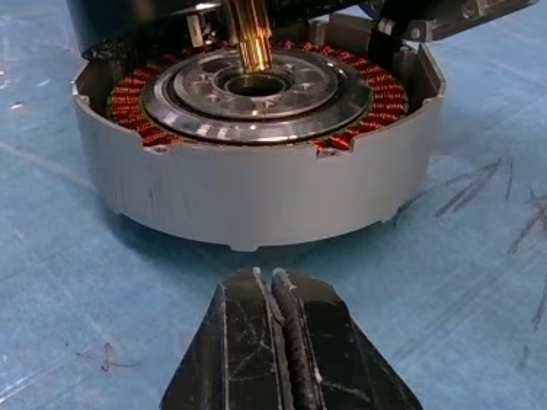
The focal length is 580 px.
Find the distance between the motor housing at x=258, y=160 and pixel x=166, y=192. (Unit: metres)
~0.021 metres

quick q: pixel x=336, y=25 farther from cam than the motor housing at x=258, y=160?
yes

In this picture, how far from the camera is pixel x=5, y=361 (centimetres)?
~10.7 centimetres

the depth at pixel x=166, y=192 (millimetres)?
~120 millimetres

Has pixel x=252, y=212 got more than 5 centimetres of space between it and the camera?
yes

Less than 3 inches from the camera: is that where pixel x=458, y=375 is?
no

